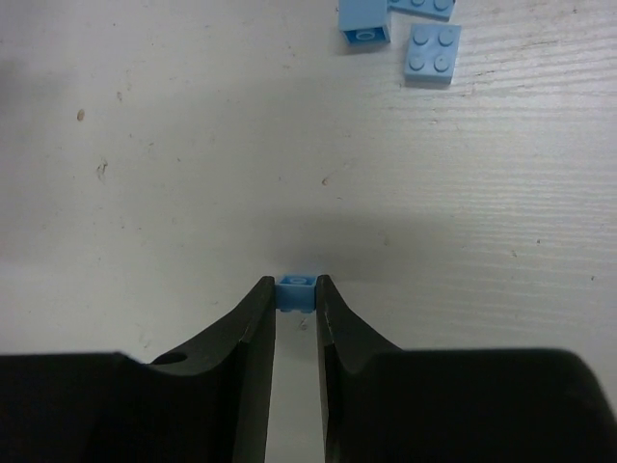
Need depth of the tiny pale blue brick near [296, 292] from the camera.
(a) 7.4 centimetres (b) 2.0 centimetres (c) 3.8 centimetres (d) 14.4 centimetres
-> (d) 14.4 centimetres
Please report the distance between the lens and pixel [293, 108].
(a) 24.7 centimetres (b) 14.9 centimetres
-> (b) 14.9 centimetres
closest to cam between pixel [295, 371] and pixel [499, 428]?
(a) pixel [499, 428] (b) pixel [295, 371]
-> (a) pixel [499, 428]
